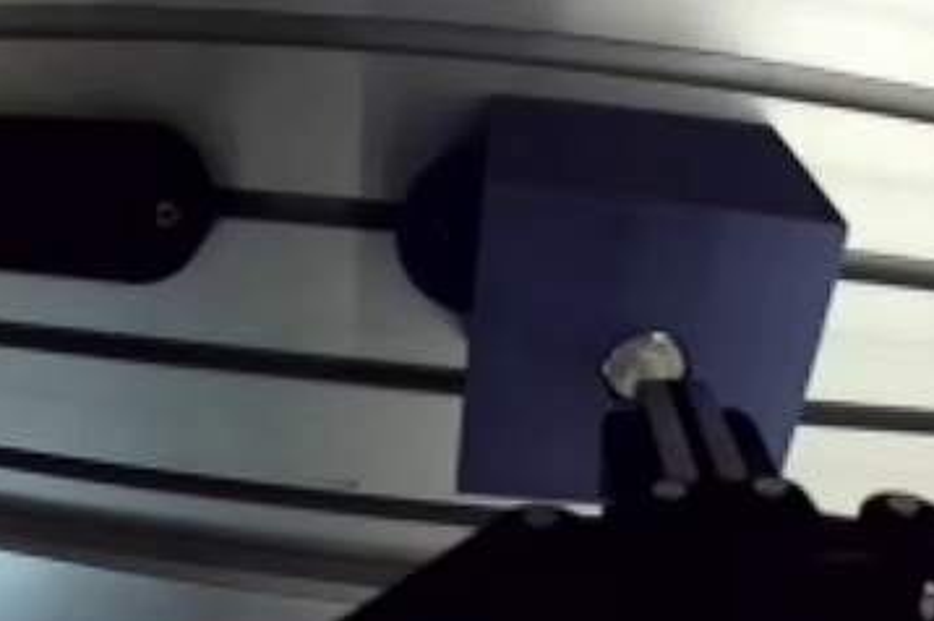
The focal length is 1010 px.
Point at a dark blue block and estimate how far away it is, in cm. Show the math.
Position in the image: (663, 225)
Opposite edges: (476, 294), (822, 323)
Size in pixels = √((822 − 476)² + (323 − 294)²) = 347 px
Physical size ≈ 7.3 cm
Depth = focal length × physical size ÷ size in pixels = 1010 × 7.3 ÷ 347 = 21.2 cm
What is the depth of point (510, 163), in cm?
20.5
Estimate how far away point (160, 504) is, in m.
0.323
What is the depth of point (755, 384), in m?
0.211
